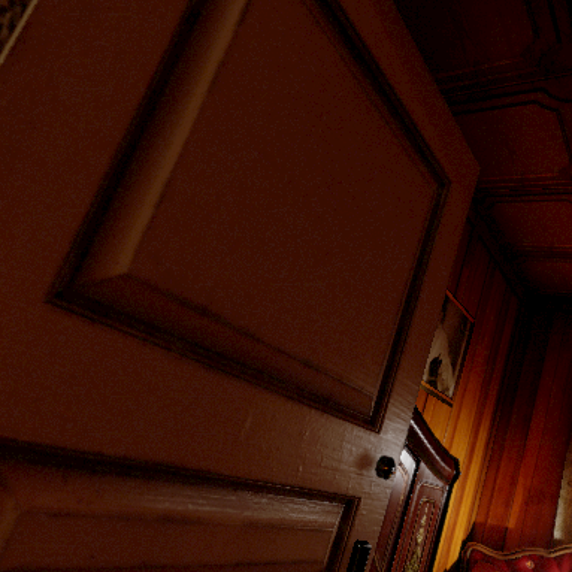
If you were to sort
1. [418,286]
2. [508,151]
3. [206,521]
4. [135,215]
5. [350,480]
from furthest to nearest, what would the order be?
[508,151], [418,286], [350,480], [206,521], [135,215]

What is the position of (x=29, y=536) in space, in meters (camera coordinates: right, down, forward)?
(-0.30, 0.29, 0.56)

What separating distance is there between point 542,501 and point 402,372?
3.16m

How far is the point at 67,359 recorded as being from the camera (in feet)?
1.89

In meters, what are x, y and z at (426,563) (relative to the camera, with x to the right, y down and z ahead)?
(0.56, 1.10, 1.83)

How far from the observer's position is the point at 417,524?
1.74 metres

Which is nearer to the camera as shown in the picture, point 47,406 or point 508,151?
point 47,406

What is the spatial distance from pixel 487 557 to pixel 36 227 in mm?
3942

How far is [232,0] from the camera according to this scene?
2.37ft

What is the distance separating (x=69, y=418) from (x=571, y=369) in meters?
4.08

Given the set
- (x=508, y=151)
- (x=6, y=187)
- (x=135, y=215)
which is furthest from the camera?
(x=508, y=151)

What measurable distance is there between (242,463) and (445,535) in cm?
313

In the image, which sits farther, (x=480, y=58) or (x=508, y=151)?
(x=508, y=151)

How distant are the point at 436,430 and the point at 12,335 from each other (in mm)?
2928

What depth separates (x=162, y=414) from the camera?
68 cm

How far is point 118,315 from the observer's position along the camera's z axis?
644 mm

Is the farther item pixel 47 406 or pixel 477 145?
pixel 477 145

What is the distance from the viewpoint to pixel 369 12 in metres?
0.96

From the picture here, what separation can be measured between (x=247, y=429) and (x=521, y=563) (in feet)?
11.4

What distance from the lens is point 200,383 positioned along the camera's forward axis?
724 mm

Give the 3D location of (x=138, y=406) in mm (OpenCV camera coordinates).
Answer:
(-198, 165, 649)

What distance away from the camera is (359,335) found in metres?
1.03

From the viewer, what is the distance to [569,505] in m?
3.27
